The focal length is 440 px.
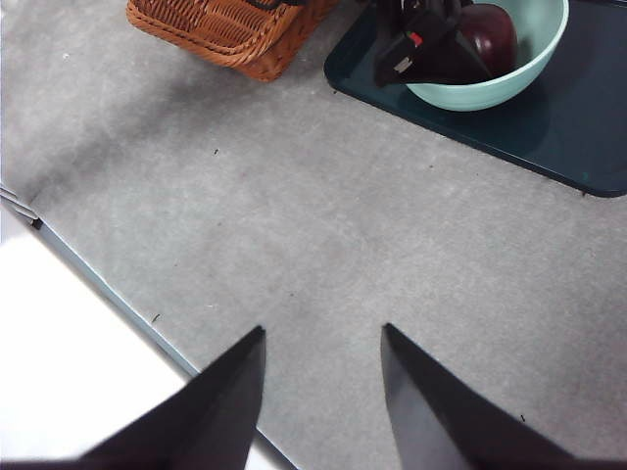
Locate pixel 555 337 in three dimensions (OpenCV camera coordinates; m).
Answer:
(0.141, 0.063, 0.267)

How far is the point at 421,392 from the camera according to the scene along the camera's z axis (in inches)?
3.35

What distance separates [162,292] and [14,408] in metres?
0.157

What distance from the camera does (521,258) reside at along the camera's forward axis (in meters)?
0.291

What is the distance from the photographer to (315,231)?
1.134 feet

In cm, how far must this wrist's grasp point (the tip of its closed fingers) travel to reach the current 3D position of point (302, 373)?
19.5

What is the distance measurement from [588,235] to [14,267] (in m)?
0.494

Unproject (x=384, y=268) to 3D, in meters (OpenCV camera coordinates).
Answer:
(0.046, 0.025, 0.317)

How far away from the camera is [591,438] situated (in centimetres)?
24.3

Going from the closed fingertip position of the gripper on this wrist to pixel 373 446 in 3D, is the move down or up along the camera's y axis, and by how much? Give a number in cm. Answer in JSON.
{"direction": "down", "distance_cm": 10.2}

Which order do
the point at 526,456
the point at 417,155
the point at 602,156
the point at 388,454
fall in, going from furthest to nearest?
the point at 417,155 → the point at 602,156 → the point at 388,454 → the point at 526,456

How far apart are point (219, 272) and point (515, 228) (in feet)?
0.737

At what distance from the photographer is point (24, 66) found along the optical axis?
1.890 feet

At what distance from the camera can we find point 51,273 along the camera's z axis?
0.415 metres

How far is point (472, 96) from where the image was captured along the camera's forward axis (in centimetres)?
29.6

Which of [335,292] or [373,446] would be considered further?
[335,292]

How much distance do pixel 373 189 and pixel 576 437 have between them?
8.05 inches

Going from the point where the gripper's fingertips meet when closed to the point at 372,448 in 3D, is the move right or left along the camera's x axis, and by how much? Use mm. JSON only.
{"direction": "right", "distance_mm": 31}

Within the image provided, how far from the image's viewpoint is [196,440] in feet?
0.240

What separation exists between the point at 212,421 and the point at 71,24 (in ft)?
2.175

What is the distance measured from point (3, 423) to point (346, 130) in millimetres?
376

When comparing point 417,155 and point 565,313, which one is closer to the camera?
point 565,313

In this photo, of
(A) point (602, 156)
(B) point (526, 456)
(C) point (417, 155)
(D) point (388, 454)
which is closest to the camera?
(B) point (526, 456)

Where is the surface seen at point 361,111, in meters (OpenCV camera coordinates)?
(0.035, -0.105, 0.380)

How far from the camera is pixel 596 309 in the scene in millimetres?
267

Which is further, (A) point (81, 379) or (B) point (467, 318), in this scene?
(A) point (81, 379)

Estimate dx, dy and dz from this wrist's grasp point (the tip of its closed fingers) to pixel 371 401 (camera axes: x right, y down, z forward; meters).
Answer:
(0.032, 0.079, 0.162)
